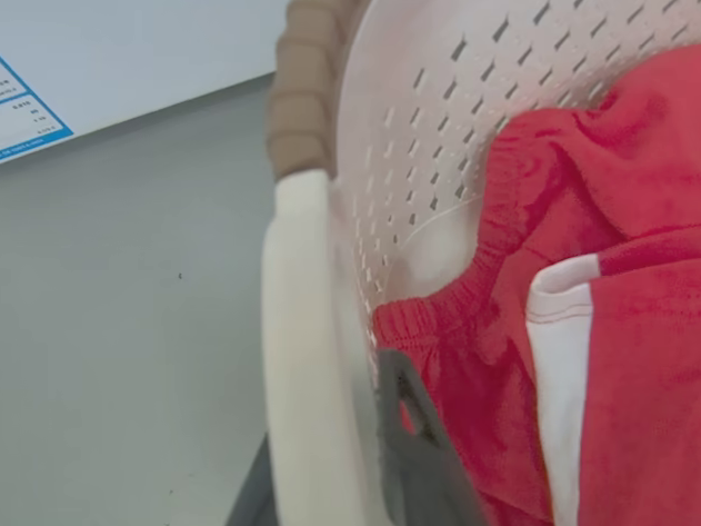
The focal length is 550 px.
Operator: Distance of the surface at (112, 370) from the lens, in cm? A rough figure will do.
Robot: 25cm.
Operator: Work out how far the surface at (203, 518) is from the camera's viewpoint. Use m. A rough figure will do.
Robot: 0.24m.
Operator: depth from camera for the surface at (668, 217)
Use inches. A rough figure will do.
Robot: 6in.
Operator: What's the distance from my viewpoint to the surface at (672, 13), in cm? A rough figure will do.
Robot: 15cm.
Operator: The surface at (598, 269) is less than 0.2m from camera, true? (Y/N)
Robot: Y.
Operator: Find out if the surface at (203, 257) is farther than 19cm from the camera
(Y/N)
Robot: Y.
